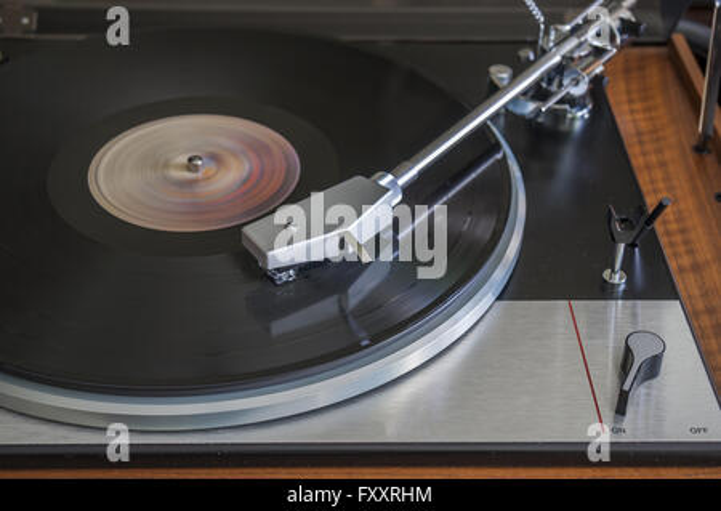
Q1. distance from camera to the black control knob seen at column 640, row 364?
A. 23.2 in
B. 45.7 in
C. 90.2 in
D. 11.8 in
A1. A

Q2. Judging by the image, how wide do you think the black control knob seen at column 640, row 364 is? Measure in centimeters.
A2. 1.5 cm

